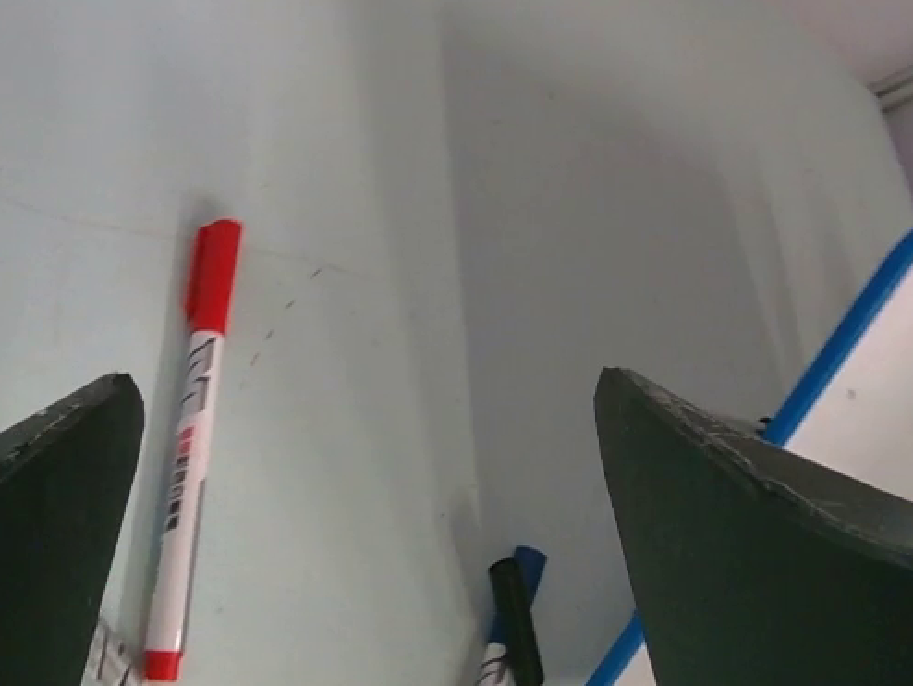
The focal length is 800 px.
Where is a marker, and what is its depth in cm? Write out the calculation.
Pixel: (213, 272)
Endpoints: (156, 681), (219, 221)
Size in pixels = √((219 - 156)² + (681 - 221)²) = 464 px
Real size ≈ 13.8 cm
Distance = focal length × real size / size in pixels = 800 × 13.8 / 464 = 23.8 cm
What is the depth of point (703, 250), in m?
0.496
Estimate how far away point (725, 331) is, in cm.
47.7
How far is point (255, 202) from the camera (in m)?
0.292
